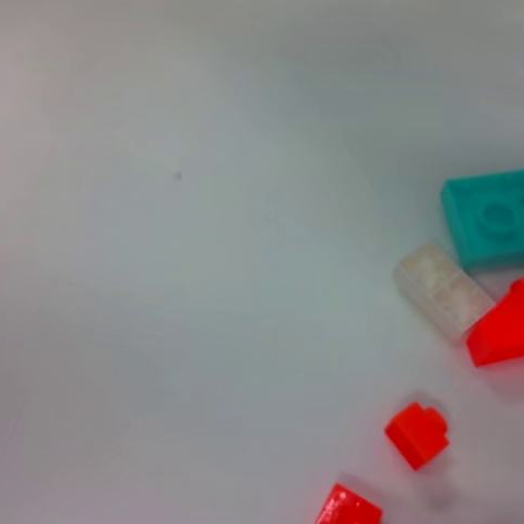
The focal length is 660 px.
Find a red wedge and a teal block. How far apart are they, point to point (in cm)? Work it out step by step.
Red wedge: at (522, 319), depth ≈ 21.1 cm
Teal block: at (495, 218), depth ≈ 23.1 cm
Difference in the image plane ≈ 3.3 cm
Depth difference = 23.1 - 21.1 = 2.0 cm
Straight-line distance = sqrt(difference in the image plane^2 + depth difference^2) = sqrt(3.3^2 + 2.0^2) = 3.9 cm
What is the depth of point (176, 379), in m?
0.209
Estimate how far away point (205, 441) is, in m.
0.201
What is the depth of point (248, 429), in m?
0.204
